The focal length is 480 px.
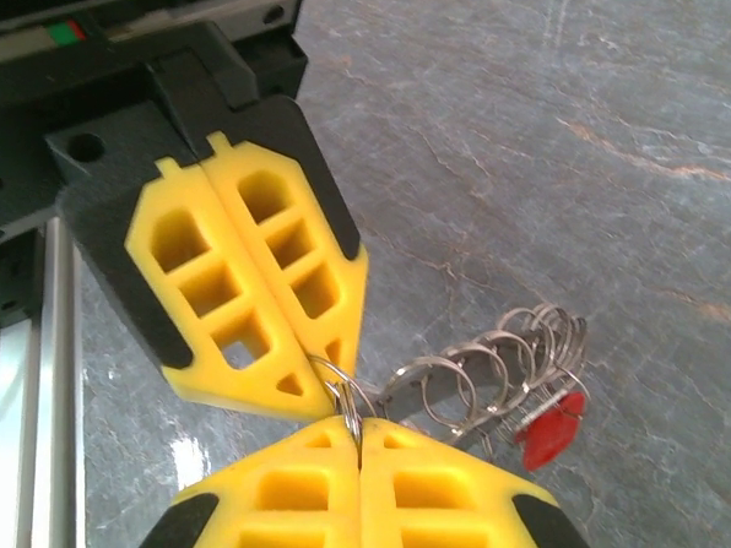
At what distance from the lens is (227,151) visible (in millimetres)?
99

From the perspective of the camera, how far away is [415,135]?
0.390m

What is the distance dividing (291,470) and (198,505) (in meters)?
0.014

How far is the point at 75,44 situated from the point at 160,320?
5.4 centimetres

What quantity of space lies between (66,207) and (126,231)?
0.035ft

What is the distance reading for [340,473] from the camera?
0.230 feet

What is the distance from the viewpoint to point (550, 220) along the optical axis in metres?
0.319

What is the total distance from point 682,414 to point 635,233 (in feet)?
0.384

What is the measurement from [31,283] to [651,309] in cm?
41.2

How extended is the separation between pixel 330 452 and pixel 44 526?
0.265 meters

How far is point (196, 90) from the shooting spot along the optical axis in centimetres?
9.7

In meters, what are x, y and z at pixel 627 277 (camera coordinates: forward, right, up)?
(0.286, 0.157, -0.002)

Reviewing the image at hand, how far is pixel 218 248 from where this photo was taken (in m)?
0.097

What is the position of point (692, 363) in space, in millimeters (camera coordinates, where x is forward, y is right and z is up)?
(251, 172, -47)

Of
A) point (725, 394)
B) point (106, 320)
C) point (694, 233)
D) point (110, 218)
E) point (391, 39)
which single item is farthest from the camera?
point (391, 39)

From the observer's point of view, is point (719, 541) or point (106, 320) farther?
point (106, 320)

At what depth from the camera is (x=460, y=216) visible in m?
0.333

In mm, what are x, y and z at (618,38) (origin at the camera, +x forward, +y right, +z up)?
(426, 230, 214)

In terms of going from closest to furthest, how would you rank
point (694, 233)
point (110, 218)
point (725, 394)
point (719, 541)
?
point (110, 218) → point (719, 541) → point (725, 394) → point (694, 233)

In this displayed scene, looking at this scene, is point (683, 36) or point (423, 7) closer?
point (683, 36)

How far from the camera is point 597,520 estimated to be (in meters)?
0.218

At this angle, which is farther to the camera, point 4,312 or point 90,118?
point 4,312

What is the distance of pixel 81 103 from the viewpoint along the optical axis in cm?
8.9
